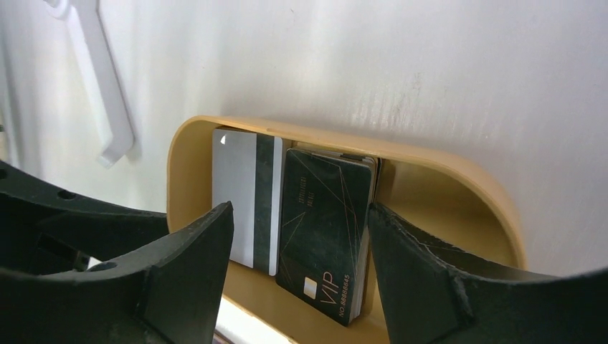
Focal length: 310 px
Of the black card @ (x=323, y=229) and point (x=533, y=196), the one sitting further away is the black card @ (x=323, y=229).
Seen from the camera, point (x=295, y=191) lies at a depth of 173 millimeters.
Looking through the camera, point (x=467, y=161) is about 129 millimeters away.
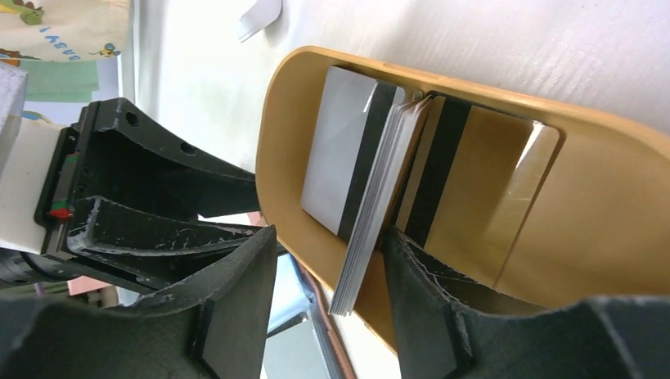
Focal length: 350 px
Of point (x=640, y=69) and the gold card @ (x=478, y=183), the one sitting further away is the gold card @ (x=478, y=183).
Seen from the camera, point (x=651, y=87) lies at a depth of 106 millimeters.
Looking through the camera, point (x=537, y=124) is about 124 millimeters away.
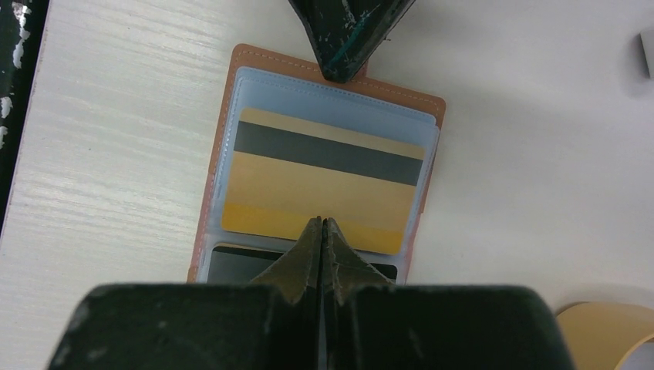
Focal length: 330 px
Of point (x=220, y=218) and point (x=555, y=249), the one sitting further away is point (x=555, y=249).
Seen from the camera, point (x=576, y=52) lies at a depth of 186 millimeters.
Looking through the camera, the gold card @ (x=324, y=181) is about 146 millimeters away.
